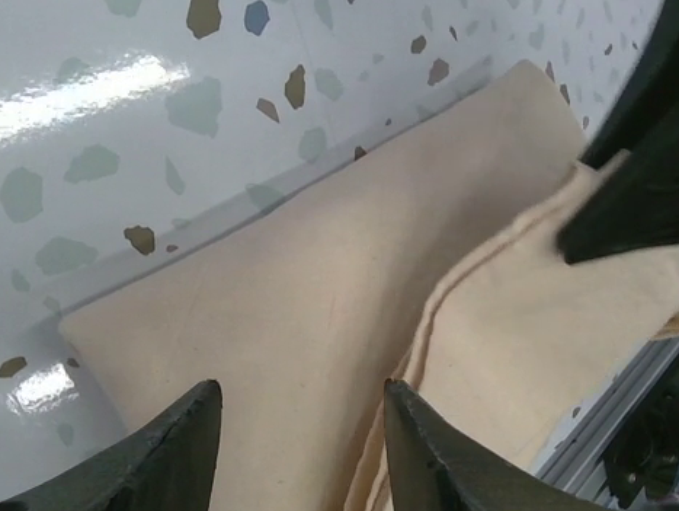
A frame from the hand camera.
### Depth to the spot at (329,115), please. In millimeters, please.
It's about 285 millimeters away.

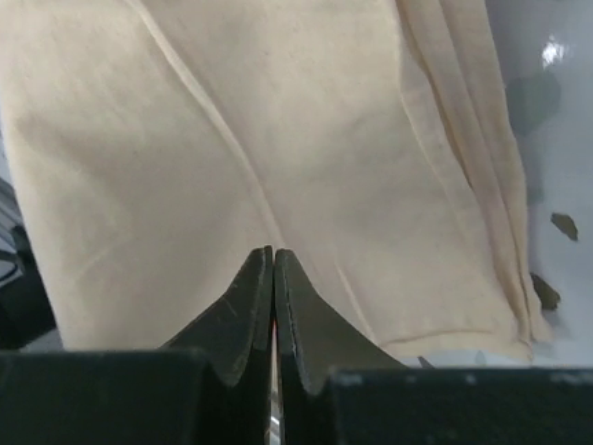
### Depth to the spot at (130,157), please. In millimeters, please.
It's about 173 millimeters away.

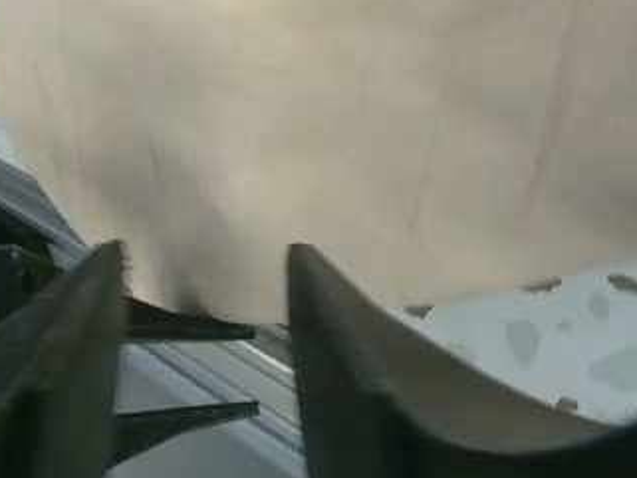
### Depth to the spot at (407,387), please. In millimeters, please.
It's about 82 millimeters away.

